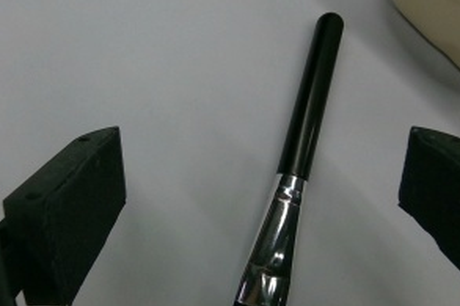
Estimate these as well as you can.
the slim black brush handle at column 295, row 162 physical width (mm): 11
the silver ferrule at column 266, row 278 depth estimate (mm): 113
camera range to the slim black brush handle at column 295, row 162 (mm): 126
